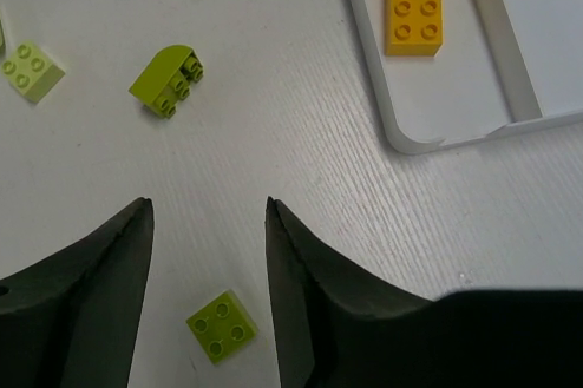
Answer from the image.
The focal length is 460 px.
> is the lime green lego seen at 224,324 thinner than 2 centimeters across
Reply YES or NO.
NO
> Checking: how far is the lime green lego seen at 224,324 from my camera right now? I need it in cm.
27.7 centimeters
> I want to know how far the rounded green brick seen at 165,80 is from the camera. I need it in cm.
30.1 centimeters
